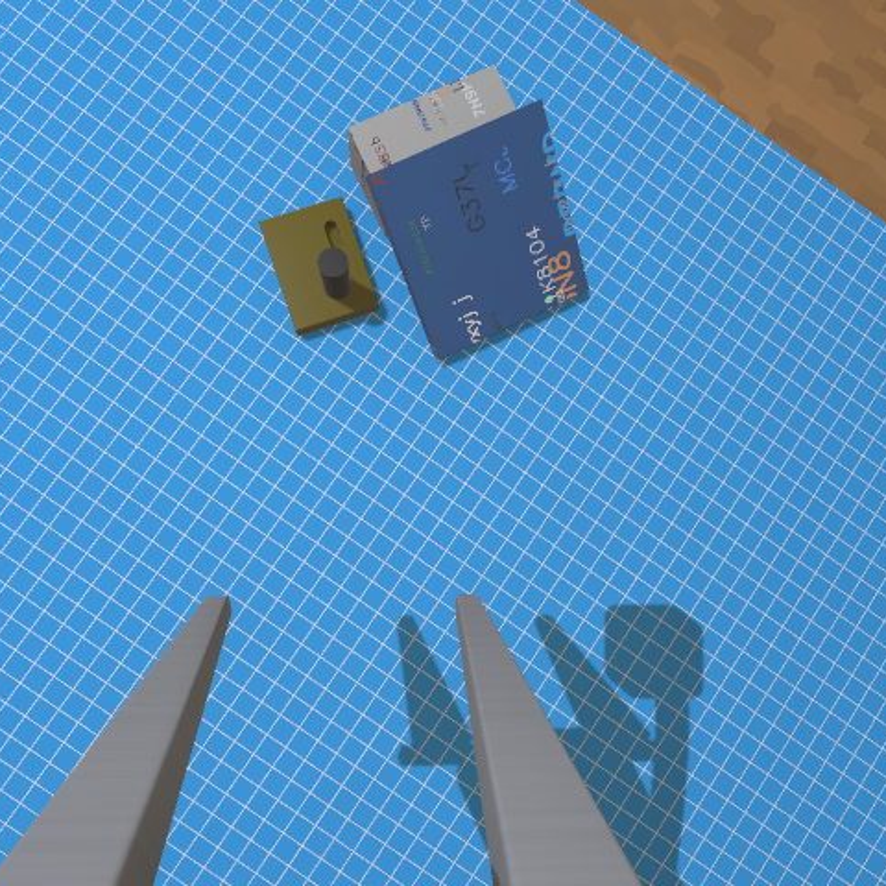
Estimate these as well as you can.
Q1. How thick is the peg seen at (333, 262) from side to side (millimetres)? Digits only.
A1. 14

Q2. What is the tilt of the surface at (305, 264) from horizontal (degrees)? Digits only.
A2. 0

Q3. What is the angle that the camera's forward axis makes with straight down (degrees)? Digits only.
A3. 9

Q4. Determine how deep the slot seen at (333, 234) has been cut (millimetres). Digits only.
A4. 6

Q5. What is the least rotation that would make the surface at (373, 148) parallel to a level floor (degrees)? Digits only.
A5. 0

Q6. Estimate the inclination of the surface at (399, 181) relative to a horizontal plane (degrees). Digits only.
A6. 23

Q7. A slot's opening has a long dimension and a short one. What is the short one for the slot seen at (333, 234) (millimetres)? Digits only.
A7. 7

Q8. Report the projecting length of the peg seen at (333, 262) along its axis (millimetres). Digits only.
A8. 30

